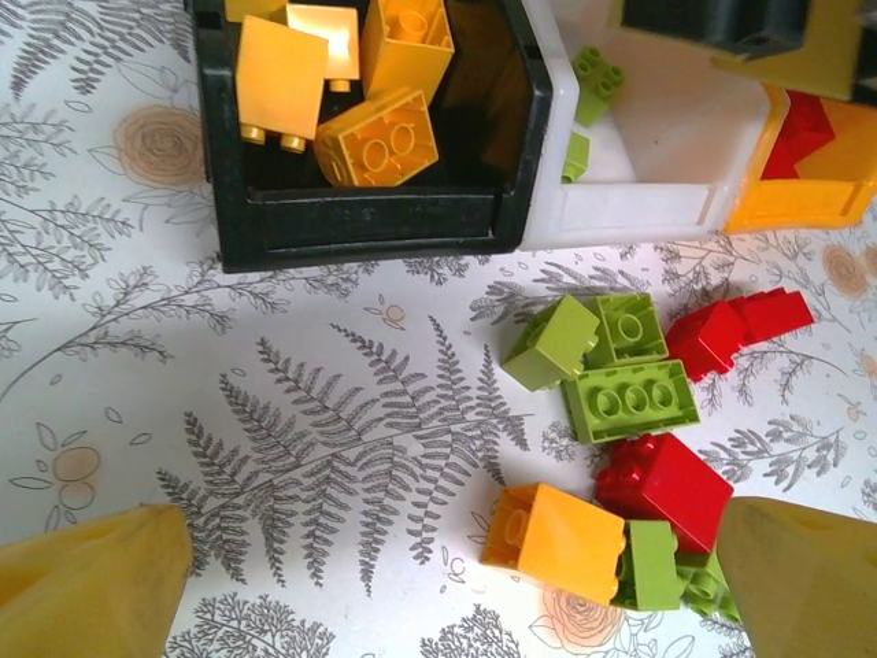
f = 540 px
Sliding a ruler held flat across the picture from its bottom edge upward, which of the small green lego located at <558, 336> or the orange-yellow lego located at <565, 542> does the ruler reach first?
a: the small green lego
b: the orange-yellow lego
b

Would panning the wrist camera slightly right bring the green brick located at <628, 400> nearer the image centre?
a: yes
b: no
a

